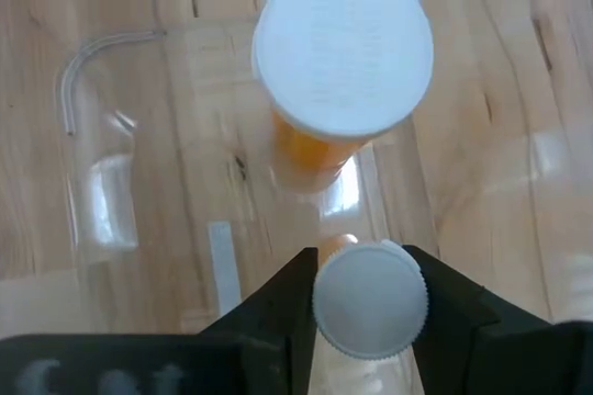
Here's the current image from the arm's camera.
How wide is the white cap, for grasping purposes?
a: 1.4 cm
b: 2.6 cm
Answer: b: 2.6 cm
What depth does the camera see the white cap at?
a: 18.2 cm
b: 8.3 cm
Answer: b: 8.3 cm
